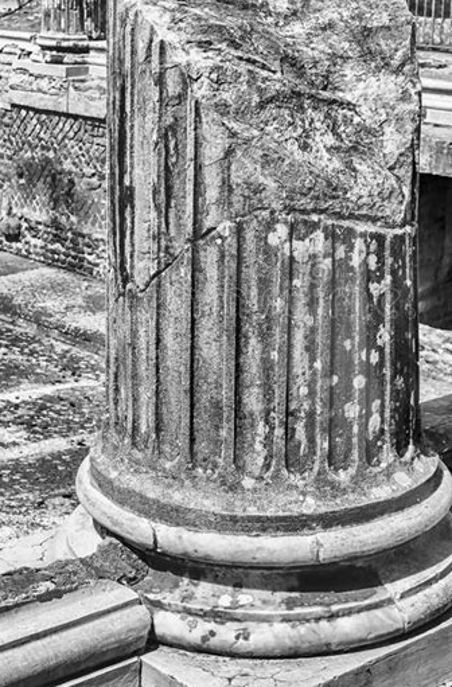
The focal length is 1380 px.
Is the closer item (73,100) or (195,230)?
(195,230)

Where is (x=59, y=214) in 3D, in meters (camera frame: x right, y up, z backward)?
(-1.30, 1.01, -10.73)

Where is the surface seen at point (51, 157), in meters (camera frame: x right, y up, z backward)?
(-1.36, 1.45, -10.75)

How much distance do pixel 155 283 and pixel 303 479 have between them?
0.55 m

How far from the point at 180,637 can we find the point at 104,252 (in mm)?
7102

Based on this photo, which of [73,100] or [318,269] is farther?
[73,100]

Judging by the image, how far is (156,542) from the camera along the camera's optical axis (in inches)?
121

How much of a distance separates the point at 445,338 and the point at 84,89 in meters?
3.74

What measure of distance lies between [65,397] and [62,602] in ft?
15.1

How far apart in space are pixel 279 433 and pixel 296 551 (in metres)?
0.26

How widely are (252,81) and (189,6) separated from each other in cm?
22

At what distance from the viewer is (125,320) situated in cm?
317

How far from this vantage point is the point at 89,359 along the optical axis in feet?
27.2

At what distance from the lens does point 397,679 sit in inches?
123

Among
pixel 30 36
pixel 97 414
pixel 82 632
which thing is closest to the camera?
pixel 82 632

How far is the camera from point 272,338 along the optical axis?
3016 millimetres

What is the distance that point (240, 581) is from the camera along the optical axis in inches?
121

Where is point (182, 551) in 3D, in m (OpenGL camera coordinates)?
(-0.10, -0.46, -3.05)

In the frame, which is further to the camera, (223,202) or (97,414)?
(97,414)

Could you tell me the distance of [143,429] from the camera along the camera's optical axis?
10.4 feet

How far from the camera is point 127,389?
3.20 metres

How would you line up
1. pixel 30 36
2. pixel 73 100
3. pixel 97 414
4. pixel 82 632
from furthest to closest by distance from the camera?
pixel 30 36, pixel 73 100, pixel 97 414, pixel 82 632

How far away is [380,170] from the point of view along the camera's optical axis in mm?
3090
